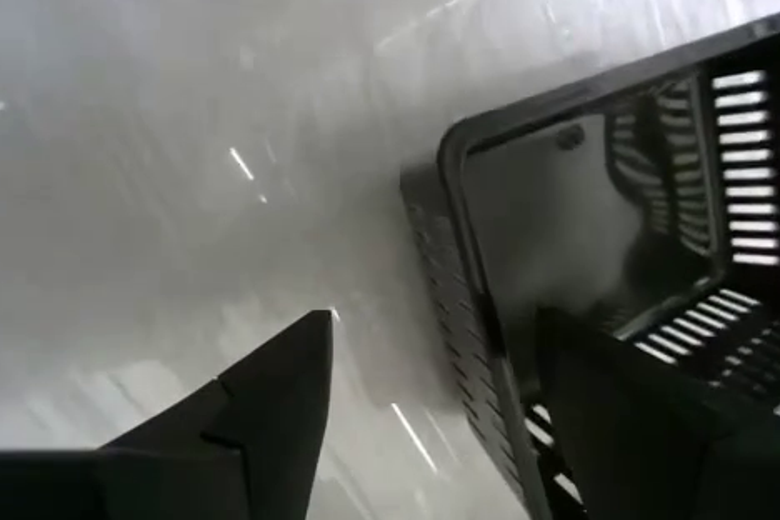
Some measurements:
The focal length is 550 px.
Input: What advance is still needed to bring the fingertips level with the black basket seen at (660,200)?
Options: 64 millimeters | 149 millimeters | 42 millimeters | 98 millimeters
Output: 98 millimeters
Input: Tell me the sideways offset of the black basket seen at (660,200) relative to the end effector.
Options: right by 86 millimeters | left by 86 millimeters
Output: right by 86 millimeters
